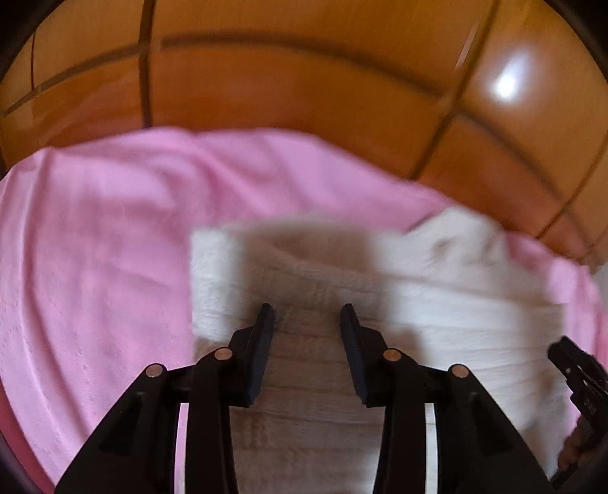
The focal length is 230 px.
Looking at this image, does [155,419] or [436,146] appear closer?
[155,419]

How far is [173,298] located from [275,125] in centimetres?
24.5

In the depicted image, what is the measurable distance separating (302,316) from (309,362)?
1.04 inches

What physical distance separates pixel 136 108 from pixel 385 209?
394 mm

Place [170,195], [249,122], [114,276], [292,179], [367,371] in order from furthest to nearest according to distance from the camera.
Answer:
[249,122] > [292,179] > [170,195] > [114,276] > [367,371]

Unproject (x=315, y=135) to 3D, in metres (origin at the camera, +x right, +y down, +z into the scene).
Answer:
(0.014, -0.155, 0.281)

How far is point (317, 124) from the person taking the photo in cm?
26.9

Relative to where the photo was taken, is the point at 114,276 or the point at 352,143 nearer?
the point at 114,276

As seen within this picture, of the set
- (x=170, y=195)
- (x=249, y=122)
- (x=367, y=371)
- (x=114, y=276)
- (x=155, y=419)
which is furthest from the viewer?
(x=249, y=122)

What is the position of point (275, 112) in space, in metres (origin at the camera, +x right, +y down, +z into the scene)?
(-0.038, -0.181, 0.259)

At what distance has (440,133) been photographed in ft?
0.81

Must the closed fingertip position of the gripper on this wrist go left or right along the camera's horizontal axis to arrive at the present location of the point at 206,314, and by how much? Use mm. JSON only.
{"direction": "left", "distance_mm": 51}

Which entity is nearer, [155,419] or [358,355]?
[155,419]

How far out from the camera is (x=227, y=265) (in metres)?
0.12

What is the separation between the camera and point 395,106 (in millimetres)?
235

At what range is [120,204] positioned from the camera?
16.8cm

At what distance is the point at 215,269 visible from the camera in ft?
0.40

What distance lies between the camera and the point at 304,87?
232 millimetres

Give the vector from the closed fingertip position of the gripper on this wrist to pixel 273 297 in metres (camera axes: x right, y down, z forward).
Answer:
(-0.017, -0.011, -0.005)

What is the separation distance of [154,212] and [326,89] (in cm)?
23.5

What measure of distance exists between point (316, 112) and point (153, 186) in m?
0.21

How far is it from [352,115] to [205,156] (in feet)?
0.61

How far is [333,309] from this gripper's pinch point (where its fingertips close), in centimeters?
1.7

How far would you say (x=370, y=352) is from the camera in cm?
8.3

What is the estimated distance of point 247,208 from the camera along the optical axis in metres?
0.20

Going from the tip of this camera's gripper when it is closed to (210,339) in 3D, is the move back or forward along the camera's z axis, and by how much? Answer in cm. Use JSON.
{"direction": "back", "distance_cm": 2.4}

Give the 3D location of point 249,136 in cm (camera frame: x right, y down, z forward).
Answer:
(-6.8, -14.5, 25.9)
